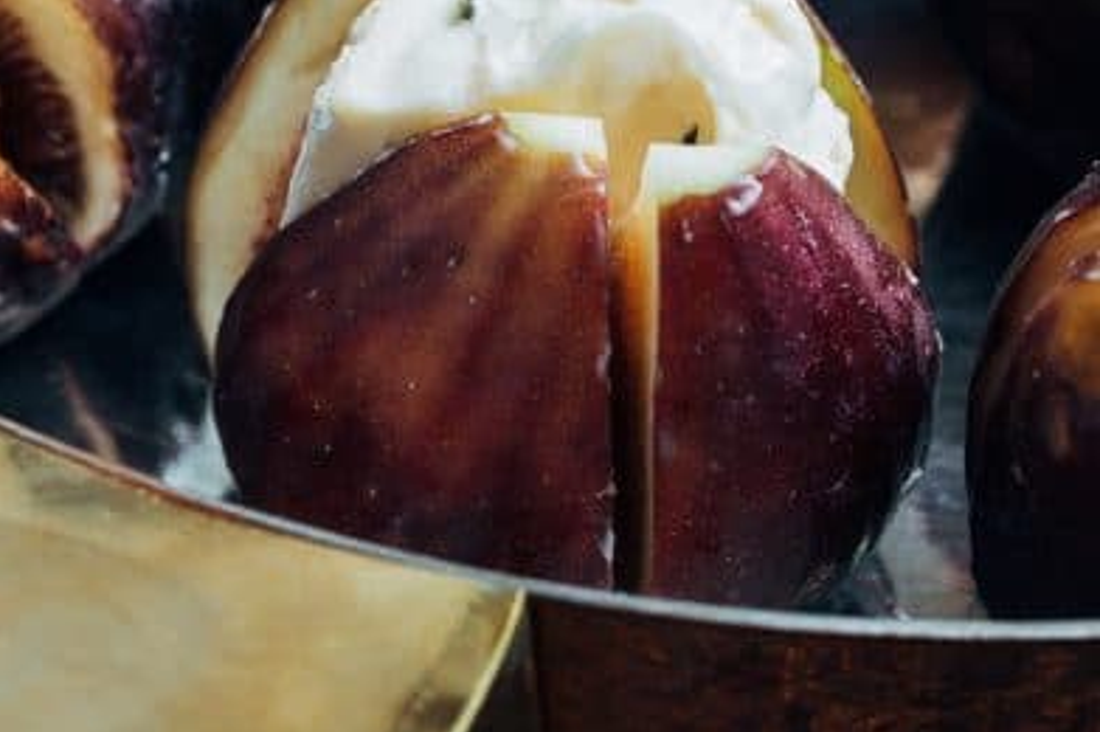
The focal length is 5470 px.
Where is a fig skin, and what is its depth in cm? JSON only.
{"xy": [561, 308], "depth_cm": 33.4}
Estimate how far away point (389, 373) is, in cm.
33.7
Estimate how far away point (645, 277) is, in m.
0.34
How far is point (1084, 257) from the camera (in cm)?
34.2
